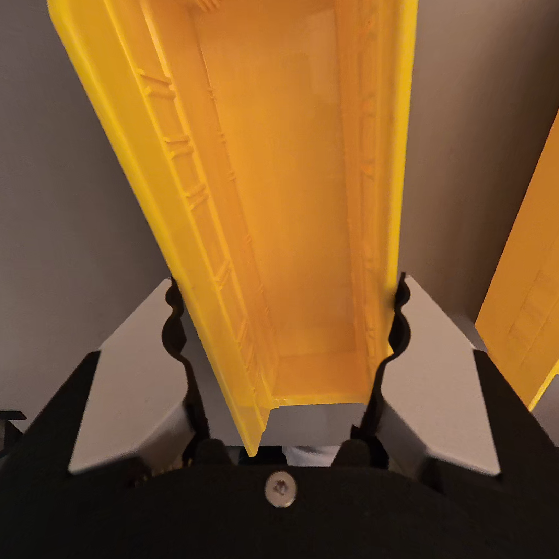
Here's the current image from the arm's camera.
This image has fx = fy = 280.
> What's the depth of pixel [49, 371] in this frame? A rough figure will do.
It's about 0.38 m away.
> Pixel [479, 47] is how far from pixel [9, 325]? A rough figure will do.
approx 0.51 m
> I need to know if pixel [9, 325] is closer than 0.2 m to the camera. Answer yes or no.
No
